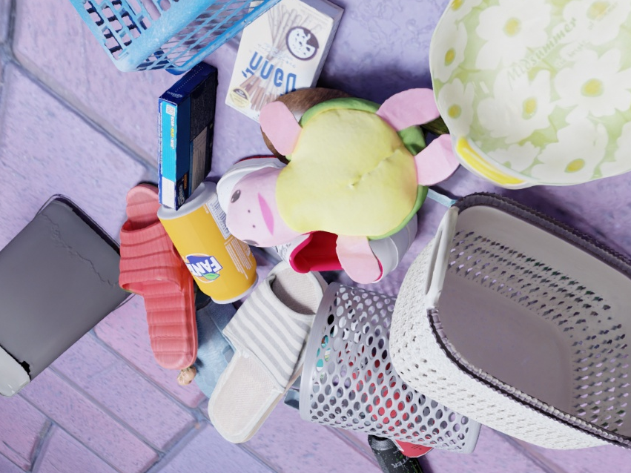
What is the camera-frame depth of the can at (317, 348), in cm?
89.1
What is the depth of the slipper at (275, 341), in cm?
86.0
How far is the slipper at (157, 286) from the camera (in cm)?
87.5
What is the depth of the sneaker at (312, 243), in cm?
72.9
